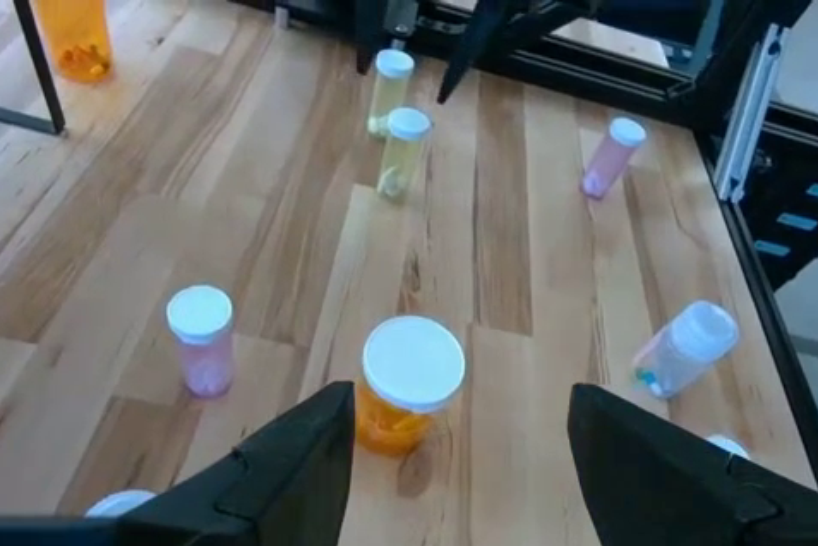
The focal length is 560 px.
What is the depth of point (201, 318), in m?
0.235
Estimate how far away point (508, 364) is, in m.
0.333
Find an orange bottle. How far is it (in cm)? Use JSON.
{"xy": [410, 385], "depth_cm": 23.4}
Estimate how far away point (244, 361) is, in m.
0.295
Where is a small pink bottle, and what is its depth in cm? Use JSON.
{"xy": [199, 337], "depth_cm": 23.2}
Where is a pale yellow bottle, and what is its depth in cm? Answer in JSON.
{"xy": [403, 153], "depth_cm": 36.2}
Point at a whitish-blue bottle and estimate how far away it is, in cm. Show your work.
Position in the image: (685, 349)
Edge pixels: (645, 385), (726, 311)
Span in pixels = √((726 − 645)² + (385 − 311)²) = 110 px
True span ≈ 6.6 cm
Distance = focal length × true span ÷ span in pixels = 560 × 6.6 ÷ 110 = 33.6 cm
